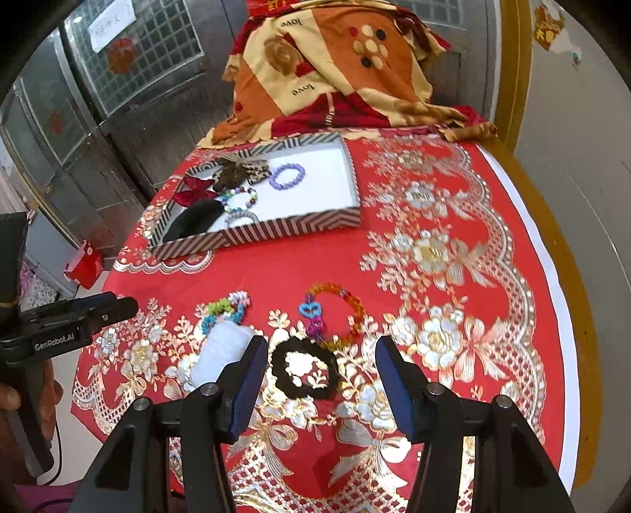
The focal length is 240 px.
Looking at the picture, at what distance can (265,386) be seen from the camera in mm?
222

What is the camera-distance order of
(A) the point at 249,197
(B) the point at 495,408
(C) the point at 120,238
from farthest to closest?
(C) the point at 120,238 > (A) the point at 249,197 > (B) the point at 495,408

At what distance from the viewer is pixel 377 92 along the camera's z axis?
0.42 metres

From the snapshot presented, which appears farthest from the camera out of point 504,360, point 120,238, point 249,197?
point 120,238

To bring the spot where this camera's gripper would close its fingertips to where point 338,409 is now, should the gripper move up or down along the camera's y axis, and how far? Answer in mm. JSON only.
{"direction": "down", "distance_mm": 81}

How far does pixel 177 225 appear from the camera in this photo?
31.7 cm

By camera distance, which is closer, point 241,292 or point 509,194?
point 241,292

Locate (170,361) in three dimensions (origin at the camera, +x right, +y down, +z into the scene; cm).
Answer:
(-18.4, 10.1, 25.0)

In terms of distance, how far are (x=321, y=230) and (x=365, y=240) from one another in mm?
58

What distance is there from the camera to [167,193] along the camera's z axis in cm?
46.2

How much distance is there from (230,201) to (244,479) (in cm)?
40.2

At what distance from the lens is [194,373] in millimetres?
203

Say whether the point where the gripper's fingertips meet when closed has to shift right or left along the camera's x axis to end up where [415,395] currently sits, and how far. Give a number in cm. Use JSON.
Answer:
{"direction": "right", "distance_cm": 3.3}

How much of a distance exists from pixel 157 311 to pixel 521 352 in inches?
18.24

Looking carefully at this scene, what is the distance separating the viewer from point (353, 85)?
43.0 cm

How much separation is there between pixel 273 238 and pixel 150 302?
0.703 ft

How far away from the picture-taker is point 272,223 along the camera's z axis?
292mm

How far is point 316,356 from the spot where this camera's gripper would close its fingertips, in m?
0.11

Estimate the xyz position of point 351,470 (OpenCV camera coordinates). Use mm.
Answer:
(29, 169, 166)

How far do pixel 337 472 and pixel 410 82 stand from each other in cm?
78.7

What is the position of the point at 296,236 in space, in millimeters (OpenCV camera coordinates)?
(-29, -57, 318)

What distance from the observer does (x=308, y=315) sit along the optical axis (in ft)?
0.82

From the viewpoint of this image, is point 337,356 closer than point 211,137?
Yes

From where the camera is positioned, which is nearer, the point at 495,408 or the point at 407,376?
the point at 495,408

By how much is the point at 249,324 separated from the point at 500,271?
0.31 meters

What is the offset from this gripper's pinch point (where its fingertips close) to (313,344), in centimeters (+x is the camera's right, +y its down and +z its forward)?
(-0.5, 2.6, 10.2)

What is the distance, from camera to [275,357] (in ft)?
0.76
